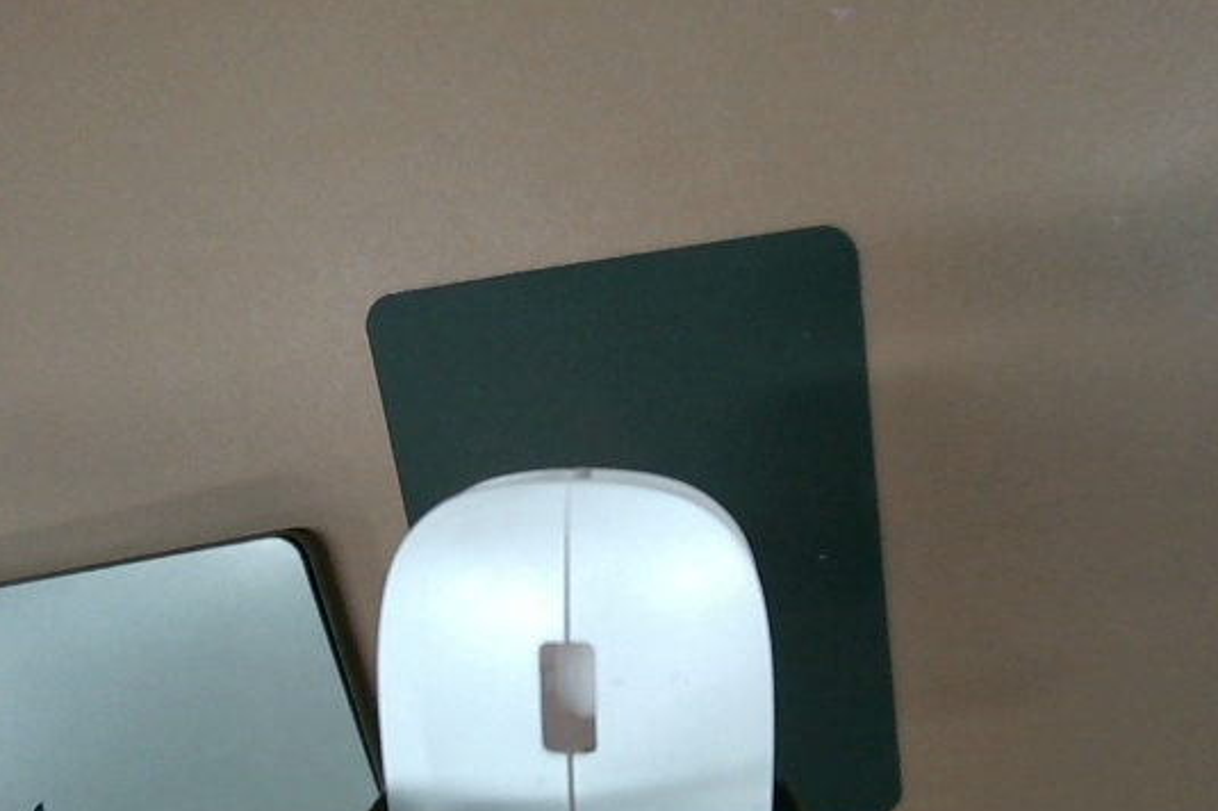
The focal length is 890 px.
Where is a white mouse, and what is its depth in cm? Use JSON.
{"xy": [579, 673], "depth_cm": 12.3}
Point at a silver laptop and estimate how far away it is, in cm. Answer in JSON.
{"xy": [133, 734], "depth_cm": 34.1}
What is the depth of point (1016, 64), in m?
0.256
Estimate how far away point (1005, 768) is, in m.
0.313
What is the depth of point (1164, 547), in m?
0.287
